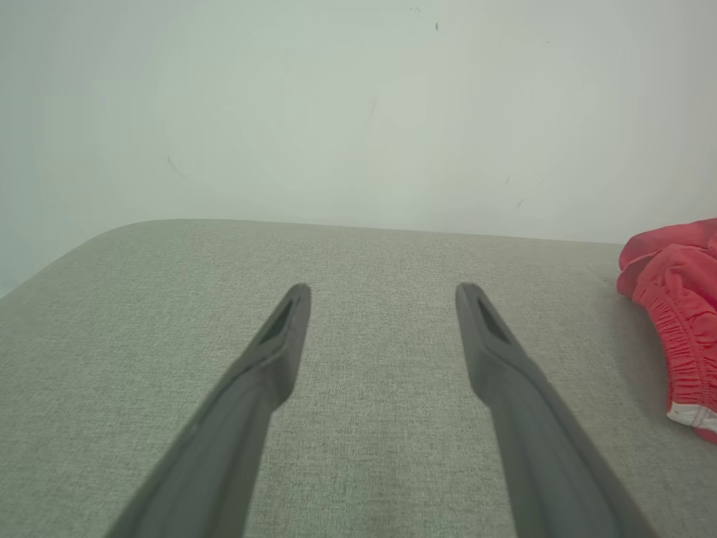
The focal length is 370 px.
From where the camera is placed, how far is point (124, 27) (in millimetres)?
537

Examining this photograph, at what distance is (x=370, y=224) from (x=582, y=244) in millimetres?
343

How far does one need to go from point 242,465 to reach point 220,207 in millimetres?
644

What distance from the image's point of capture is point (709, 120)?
554 millimetres

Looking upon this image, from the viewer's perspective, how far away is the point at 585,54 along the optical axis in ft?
1.727

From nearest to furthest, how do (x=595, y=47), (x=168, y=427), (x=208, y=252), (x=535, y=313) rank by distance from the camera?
1. (x=168, y=427)
2. (x=535, y=313)
3. (x=208, y=252)
4. (x=595, y=47)

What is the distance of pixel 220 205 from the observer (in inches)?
25.58

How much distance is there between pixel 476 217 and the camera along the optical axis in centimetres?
64.6

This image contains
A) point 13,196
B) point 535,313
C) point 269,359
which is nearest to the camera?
point 269,359

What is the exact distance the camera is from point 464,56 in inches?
21.12

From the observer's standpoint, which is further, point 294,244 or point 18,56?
point 18,56

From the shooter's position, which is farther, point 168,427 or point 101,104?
point 101,104

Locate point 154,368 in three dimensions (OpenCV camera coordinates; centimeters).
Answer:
(-13.8, 6.7, 24.6)

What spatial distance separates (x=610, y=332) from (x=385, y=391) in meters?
0.203

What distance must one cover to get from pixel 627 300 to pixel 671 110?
444mm

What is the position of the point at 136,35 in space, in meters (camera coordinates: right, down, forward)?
(-0.326, -0.343, 0.542)

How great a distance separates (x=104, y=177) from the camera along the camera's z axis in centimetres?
63.5

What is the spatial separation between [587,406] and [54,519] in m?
0.305

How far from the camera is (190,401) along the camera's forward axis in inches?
8.78

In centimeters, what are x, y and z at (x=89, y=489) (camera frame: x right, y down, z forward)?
(-13.7, 11.1, 17.8)

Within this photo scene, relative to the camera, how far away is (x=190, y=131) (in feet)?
1.963

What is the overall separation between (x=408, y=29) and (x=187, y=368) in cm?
53.6

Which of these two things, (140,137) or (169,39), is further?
(140,137)
